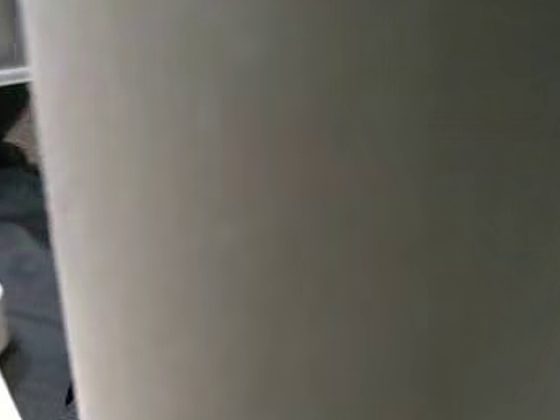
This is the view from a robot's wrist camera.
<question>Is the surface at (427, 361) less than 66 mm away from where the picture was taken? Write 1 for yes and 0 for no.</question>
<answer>1</answer>
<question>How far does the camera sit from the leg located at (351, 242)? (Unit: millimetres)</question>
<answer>46 mm</answer>
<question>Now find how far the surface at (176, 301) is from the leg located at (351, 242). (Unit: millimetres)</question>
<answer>14 mm</answer>
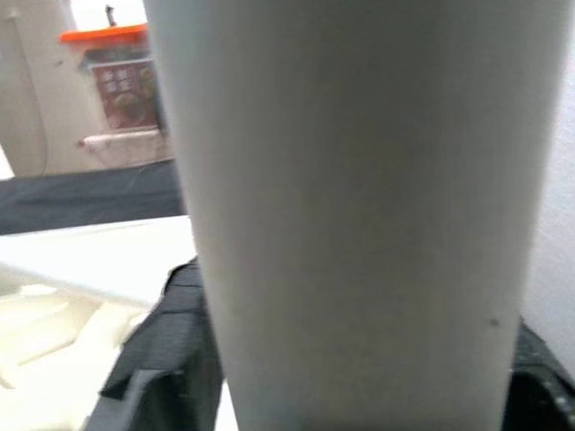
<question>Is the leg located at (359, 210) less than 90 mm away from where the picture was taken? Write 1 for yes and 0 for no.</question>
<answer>1</answer>
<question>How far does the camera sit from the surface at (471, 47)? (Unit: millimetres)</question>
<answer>37 mm</answer>
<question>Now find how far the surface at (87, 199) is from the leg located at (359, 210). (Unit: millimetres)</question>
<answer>869 mm</answer>
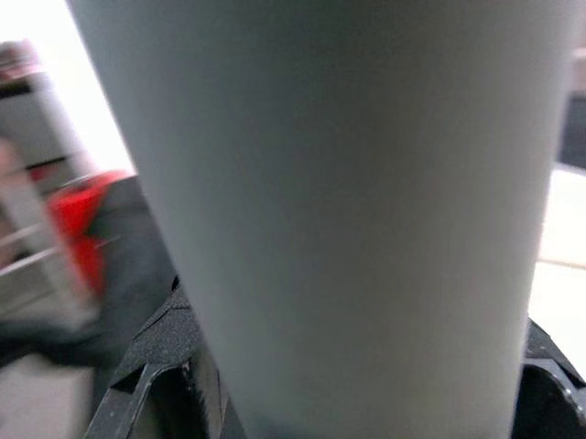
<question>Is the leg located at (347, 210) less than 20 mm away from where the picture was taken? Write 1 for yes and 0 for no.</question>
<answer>0</answer>
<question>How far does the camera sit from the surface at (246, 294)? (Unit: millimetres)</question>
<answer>50 mm</answer>
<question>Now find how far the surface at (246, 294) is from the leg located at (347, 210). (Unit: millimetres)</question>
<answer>19 mm</answer>
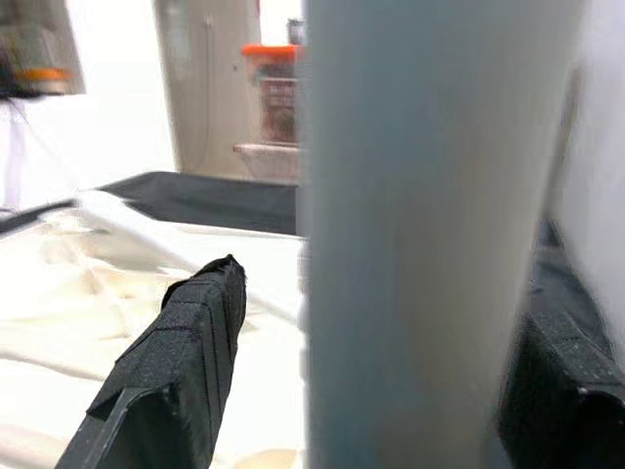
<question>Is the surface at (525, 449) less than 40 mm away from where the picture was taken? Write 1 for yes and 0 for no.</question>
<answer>0</answer>
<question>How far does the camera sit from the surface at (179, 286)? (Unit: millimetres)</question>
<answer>88 mm</answer>
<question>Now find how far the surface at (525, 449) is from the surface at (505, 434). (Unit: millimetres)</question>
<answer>4 mm</answer>
